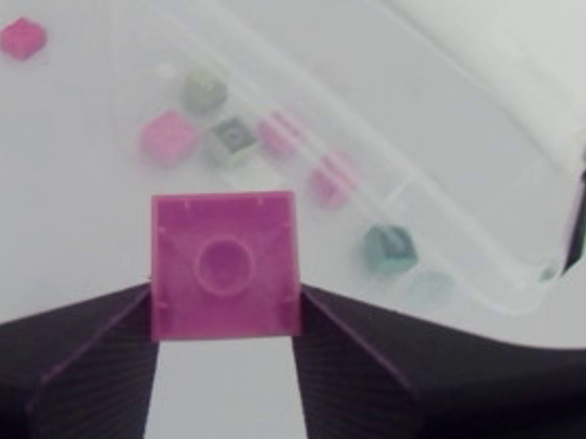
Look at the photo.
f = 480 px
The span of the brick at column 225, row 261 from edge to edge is 3 cm.
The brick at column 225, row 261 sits 10 cm from the camera.
